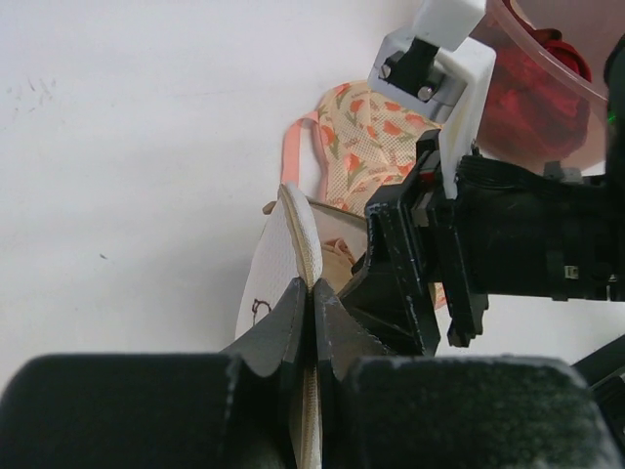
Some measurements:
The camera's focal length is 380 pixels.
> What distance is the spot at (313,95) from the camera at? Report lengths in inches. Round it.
20
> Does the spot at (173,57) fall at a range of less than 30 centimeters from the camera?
No.
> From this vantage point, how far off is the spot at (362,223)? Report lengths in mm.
297
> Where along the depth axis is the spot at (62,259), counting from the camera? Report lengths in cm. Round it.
34
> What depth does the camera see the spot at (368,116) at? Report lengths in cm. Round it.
45
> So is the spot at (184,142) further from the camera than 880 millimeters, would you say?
No.
